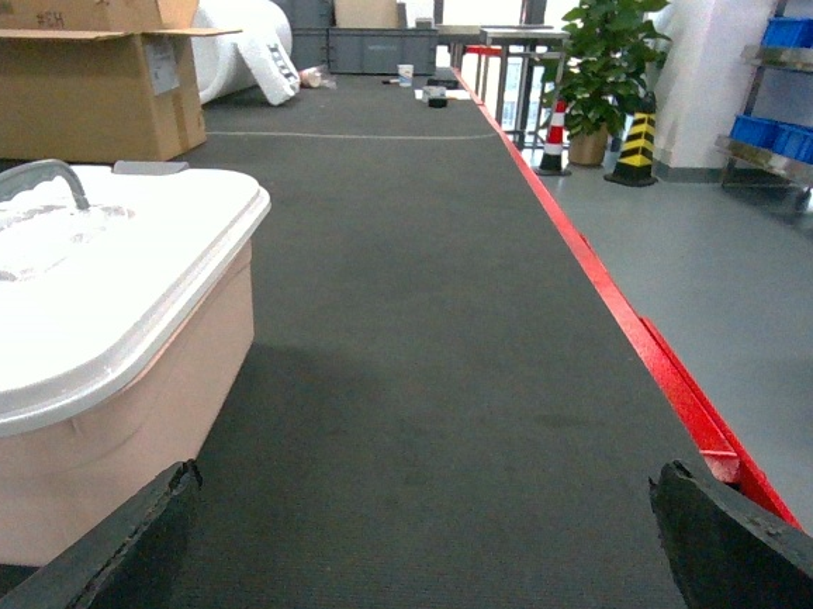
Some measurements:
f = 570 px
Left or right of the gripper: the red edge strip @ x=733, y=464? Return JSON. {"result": "right"}
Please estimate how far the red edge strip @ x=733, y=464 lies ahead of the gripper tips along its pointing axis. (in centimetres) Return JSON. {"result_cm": 25.7}
